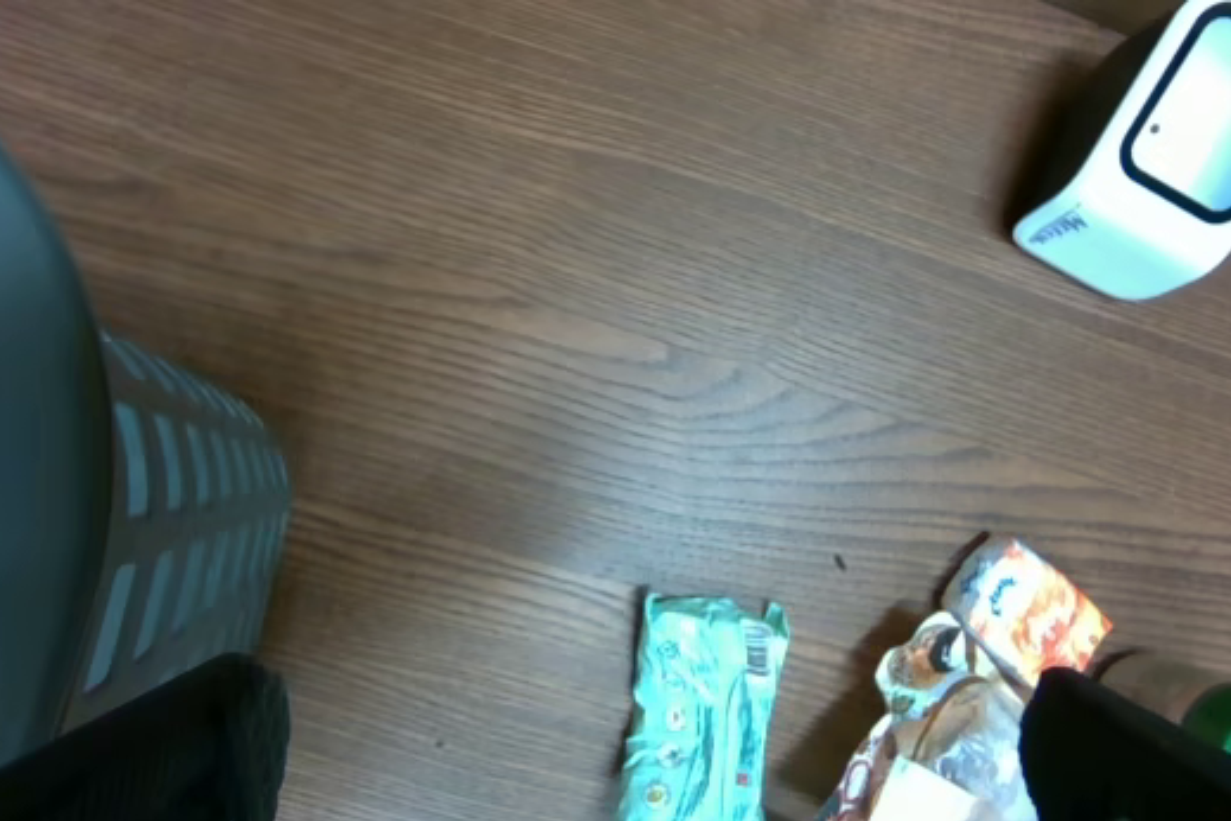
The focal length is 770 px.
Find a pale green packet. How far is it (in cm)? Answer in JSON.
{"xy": [708, 648], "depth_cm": 36.8}
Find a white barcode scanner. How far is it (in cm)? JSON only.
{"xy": [1208, 93], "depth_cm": 35.8}
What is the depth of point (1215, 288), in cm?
44.7
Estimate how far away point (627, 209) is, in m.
0.40
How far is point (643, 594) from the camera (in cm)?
39.0
